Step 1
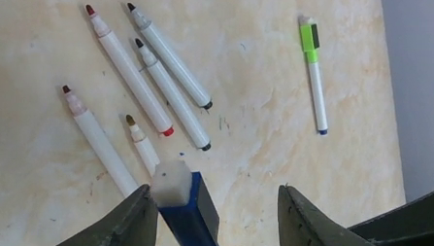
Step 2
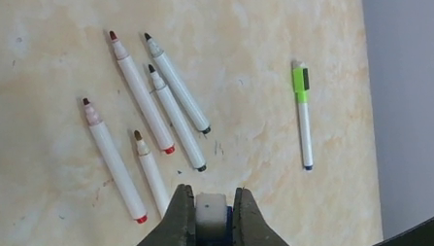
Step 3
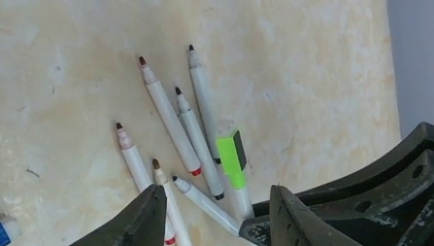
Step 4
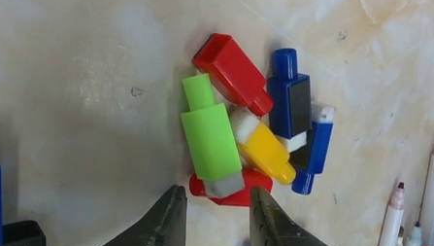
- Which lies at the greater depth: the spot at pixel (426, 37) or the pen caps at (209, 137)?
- the spot at pixel (426, 37)
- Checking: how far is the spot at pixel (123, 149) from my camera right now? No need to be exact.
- 5 inches
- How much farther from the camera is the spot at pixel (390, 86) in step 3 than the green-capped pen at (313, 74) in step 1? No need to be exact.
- 7 inches
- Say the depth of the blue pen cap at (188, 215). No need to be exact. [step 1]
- 5 inches
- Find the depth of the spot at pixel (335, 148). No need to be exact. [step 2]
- 20 inches
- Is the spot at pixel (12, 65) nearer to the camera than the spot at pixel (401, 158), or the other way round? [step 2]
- the spot at pixel (12, 65)
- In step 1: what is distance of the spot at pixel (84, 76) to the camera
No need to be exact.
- 9 inches
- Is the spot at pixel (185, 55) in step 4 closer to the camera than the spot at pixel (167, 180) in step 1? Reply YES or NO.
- NO
